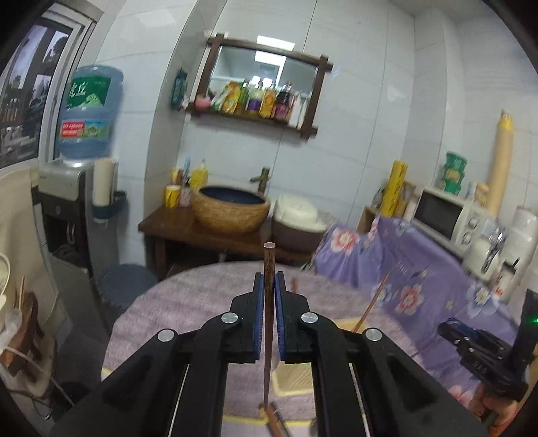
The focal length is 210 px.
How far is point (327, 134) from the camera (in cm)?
115.8
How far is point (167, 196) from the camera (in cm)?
101.9
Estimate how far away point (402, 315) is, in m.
0.729
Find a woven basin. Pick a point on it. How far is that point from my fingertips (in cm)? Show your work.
Where the fingertips would meet: at (269, 279), depth: about 13.1 cm
Woven basin: at (228, 210), depth: about 82.8 cm
Ahead = object depth - fingertip depth = 82.8 - 13.1 = 69.7 cm
Right of the fingertips: about -16.5 cm
Down from the fingertips: about -9.7 cm
Total distance = sqrt(ahead^2 + right^2 + down^2) = sqrt(69.7^2 + (-16.5)^2 + (-9.7)^2) = 72.3 cm
